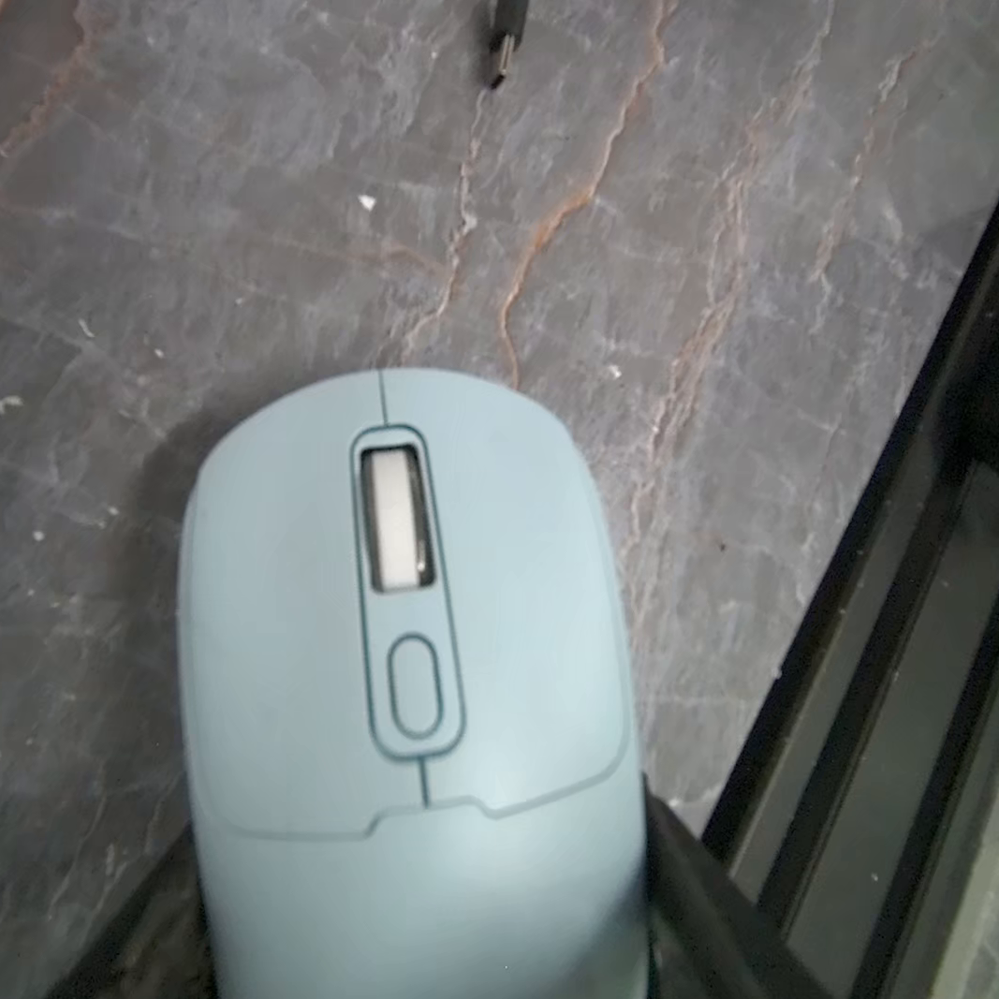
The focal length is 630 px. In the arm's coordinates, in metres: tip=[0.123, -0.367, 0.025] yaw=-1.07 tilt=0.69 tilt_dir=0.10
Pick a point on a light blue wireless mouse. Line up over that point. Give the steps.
Light blue wireless mouse: pixel (403, 679)
Spot straight below the gripper: (399, 785)
Offset right in the picture: about -0.013 m
Offset up in the picture: about 0.024 m
Picture right, in the arm's axes = (cos(yaw), sin(yaw)) = (cos(-1.07), sin(-1.07)) = (0.480, -0.877)
Picture up, in the arm's axes = (-sin(yaw), cos(yaw)) = (0.877, 0.480)
Move = offset right * picture right + offset up * picture up = -0.013 * (0.480, -0.877) + 0.024 * (0.877, 0.480) = (0.015, 0.023) m
Target = tip + move = (0.123, -0.367) + (0.015, 0.023) = (0.138, -0.344) m
Distance to move = sqrt(0.015^2 + 0.023^2) = 0.027 m
Lined up already (within 0.02 m)? 0.027 >= 0.02, so no
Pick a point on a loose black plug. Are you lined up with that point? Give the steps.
Loose black plug: pixel (509, 38)
Spot straight below the gripper: (399, 785)
Offset right in the picture: about 0.022 m
Offset up in the picture: about 0.143 m
Picture right, in the arm's axes = (cos(yaw), sin(yaw)) = (cos(-1.07), sin(-1.07)) = (0.480, -0.877)
Picture up, in the arm's axes = (-sin(yaw), cos(yaw)) = (0.877, 0.480)
Move = offset right * picture right + offset up * picture up = 0.022 * (0.480, -0.877) + 0.143 * (0.877, 0.480) = (0.136, 0.049) m
Target = tip + move = (0.123, -0.367) + (0.136, 0.049) = (0.259, -0.318) m
Distance to move = sqrt(0.136^2 + 0.049^2) = 0.145 m
Lined up (within 0.02 m)? 0.145 >= 0.02, so no
